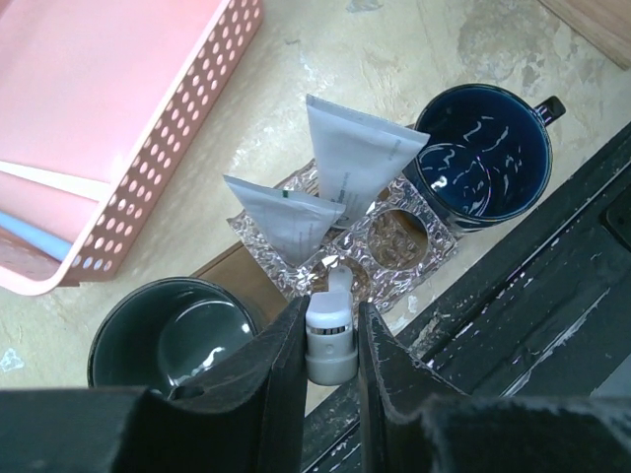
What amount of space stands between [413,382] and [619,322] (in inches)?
14.17

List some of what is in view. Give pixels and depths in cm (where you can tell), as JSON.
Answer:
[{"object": "dark blue mug", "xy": [486, 157], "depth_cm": 31.3}, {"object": "clear faceted holder", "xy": [382, 271]}, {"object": "white-capped tube", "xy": [331, 352], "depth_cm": 12.0}, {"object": "dark green mug", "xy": [175, 334], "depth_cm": 30.8}, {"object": "dark brown oval wooden tray", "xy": [233, 269], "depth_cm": 32.6}]

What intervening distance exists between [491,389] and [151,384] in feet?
0.835

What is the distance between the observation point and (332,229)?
24.4cm

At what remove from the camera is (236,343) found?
0.312 meters

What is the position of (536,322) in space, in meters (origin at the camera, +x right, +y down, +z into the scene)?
(0.187, 0.073, 0.342)

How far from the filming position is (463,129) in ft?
0.979

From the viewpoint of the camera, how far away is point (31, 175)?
35.7 cm

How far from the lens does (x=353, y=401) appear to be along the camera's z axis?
33.9cm

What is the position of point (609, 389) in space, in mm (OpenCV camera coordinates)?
(245, 128, 329)

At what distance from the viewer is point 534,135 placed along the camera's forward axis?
260mm

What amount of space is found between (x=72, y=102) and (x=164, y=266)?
15.8cm

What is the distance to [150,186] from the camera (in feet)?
1.099

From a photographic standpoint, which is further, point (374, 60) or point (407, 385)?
point (374, 60)

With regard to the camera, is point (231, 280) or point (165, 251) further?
point (165, 251)

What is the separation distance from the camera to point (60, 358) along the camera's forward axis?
34.3 centimetres

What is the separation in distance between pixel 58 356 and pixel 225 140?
21.3 cm

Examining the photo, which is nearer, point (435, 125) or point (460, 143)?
point (435, 125)
